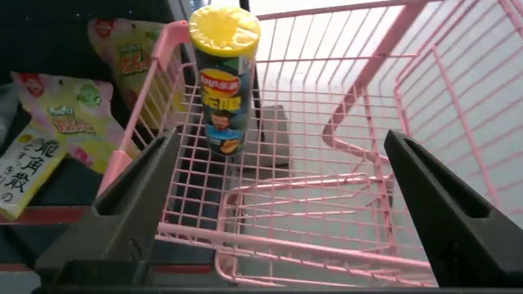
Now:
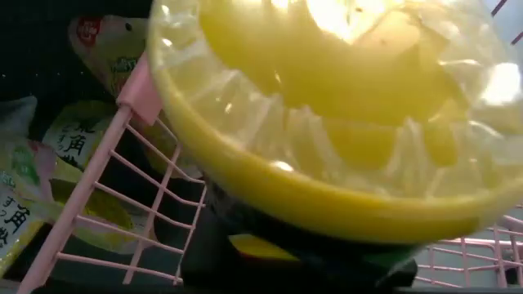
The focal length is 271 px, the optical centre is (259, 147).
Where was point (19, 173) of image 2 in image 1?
[83, 102]
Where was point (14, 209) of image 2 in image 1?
[27, 159]
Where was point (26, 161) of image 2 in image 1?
[91, 92]
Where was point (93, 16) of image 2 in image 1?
[108, 18]
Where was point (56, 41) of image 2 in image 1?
[71, 34]
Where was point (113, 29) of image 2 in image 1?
[123, 27]
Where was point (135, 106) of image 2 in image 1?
[160, 59]
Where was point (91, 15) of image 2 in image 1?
[107, 17]
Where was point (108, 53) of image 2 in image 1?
[118, 41]
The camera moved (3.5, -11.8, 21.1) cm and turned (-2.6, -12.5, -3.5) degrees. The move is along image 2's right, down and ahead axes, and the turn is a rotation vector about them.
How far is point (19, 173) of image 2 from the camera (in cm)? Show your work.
In image 1: (83, 102)
Lens distortion: small
Corrected for the turn = (83, 102) rotated by (2.6, 12.5, 3.5) degrees = (160, 87)
Parallax in x = 160 - 19 = 141 px
Pixels from centre = 160 - 259 = -99 px
Depth = (focal length * move right - pixels from centre * move ahead) / parallax = (271 * 3.5 - (-99) * 21.1) / 141 = (948.5 - (-2088.9)) / 141 = 3037.4 / 141 = 21.5 cm
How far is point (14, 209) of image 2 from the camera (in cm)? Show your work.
In image 1: (27, 159)
Lens distortion: small
Corrected for the turn = (27, 159) rotated by (2.6, 12.5, 3.5) degrees = (115, 135)
Parallax in x = 115 - 14 = 101 px
Pixels from centre = 115 - 259 = -144 px
Depth = (focal length * move right - pixels from centre * move ahead) / parallax = (271 * 3.5 - (-144) * 21.1) / 101 = (948.5 - (-3038.4)) / 101 = 3986.9 / 101 = 39.5 cm
